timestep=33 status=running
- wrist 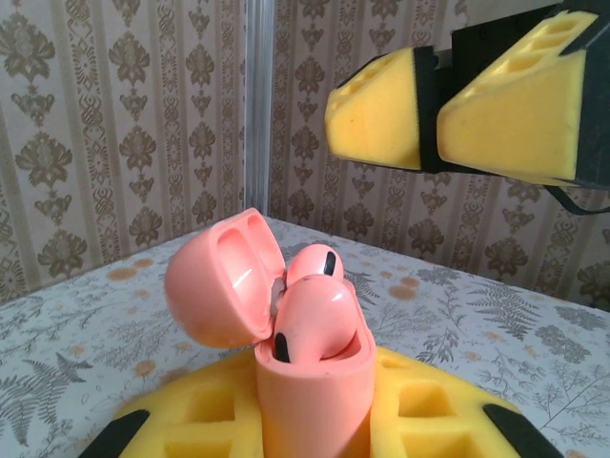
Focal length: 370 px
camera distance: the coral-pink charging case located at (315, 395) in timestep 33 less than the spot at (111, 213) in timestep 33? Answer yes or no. Yes.
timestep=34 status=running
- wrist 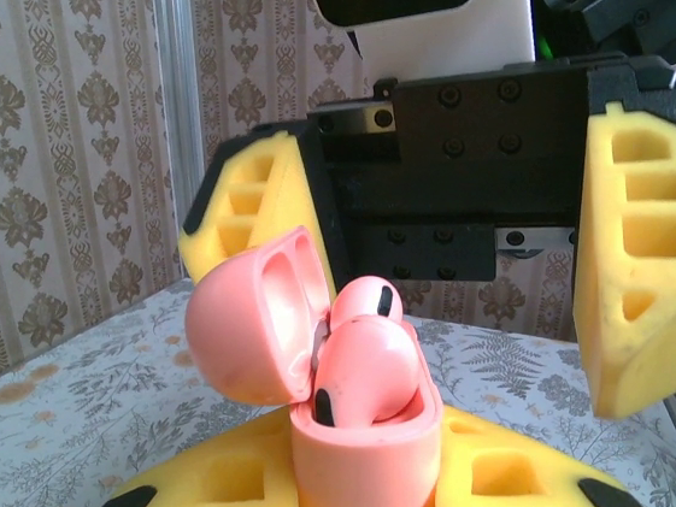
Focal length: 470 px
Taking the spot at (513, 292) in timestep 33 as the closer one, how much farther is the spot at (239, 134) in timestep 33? 24 cm.
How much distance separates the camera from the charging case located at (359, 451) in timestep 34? 5 cm.
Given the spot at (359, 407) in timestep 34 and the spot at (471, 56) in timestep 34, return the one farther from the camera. The spot at (471, 56) in timestep 34.
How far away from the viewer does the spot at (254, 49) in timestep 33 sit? 76 cm.
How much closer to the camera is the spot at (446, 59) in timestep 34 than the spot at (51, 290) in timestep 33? 35 cm.
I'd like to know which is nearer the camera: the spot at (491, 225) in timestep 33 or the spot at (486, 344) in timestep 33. The spot at (486, 344) in timestep 33.
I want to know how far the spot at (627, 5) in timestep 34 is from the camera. 18 cm.
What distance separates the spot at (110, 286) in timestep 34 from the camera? 72 cm.
